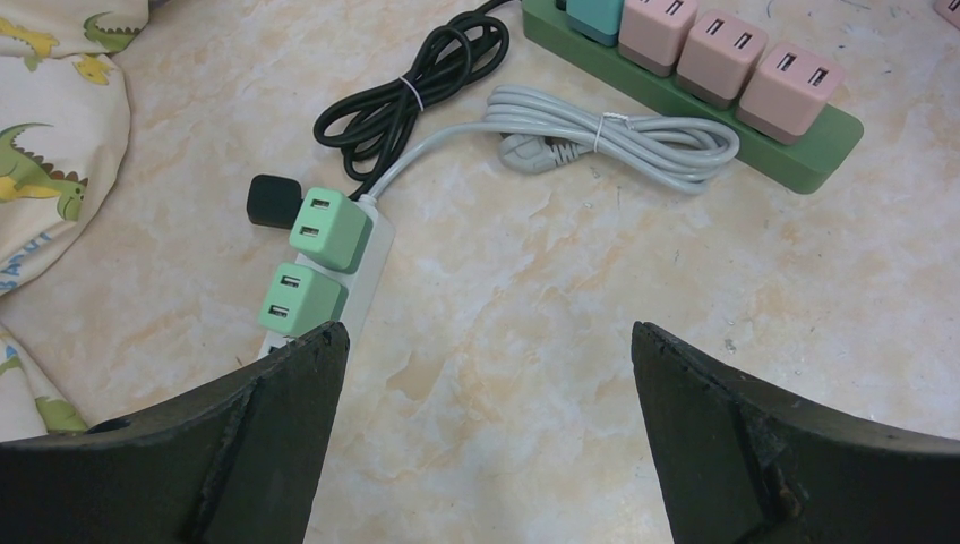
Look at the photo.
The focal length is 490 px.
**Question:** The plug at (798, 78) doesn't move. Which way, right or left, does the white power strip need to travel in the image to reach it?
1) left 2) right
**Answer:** 2

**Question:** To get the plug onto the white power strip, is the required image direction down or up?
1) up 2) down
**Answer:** 2

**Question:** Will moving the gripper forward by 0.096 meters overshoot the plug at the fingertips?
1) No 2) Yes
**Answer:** 1

